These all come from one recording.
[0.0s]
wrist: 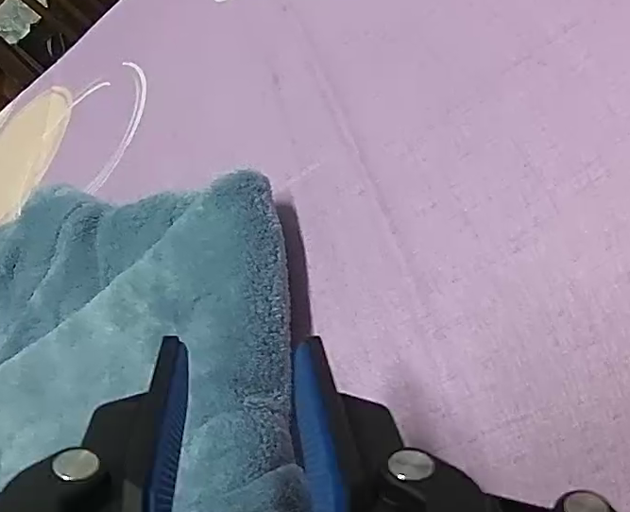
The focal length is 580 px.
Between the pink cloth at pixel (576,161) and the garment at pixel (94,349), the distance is 19.8 cm.
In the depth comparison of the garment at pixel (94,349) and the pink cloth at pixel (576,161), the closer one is the pink cloth.
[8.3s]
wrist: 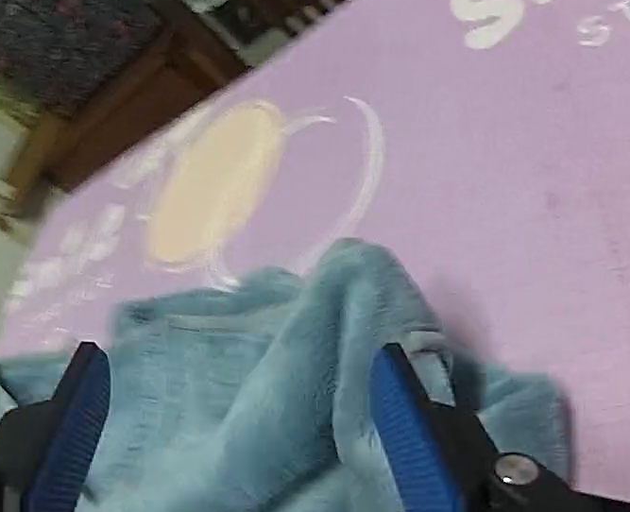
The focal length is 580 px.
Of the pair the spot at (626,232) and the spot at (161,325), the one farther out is the spot at (161,325).
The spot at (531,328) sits 21.8 cm from the camera.
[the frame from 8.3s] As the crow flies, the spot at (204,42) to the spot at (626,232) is 72.1 cm.
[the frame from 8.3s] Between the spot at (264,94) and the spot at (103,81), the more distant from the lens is the spot at (103,81).
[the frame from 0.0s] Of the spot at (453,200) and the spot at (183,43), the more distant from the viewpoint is the spot at (183,43).
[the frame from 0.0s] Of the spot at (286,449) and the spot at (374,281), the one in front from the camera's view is the spot at (286,449).
